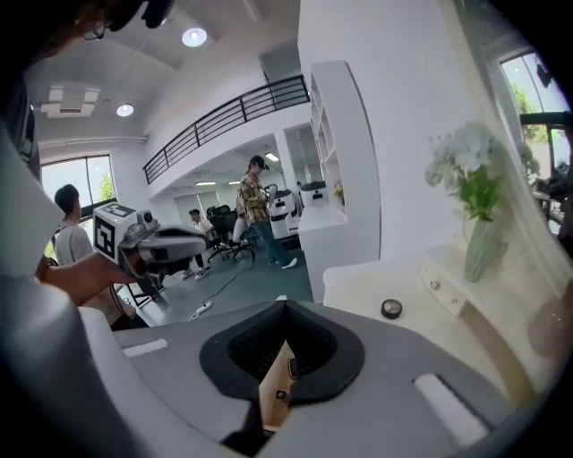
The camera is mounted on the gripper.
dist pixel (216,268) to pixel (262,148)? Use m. About 3.50 m
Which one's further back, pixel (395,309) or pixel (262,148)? Pixel (262,148)
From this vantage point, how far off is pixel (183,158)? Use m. About 2.99 m
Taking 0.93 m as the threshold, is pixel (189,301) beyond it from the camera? Yes
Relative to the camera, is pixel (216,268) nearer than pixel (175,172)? Yes
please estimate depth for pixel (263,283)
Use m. About 1.78 m
